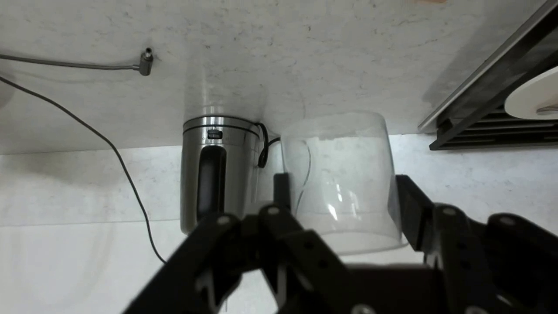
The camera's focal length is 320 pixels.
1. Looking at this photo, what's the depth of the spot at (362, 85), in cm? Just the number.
43.4
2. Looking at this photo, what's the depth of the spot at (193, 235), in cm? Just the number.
10.7
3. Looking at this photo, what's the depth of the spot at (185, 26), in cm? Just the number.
30.1
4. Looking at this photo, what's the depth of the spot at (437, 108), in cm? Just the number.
51.8
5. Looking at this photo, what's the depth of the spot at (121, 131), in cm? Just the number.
58.2
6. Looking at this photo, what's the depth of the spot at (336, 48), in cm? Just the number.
34.4
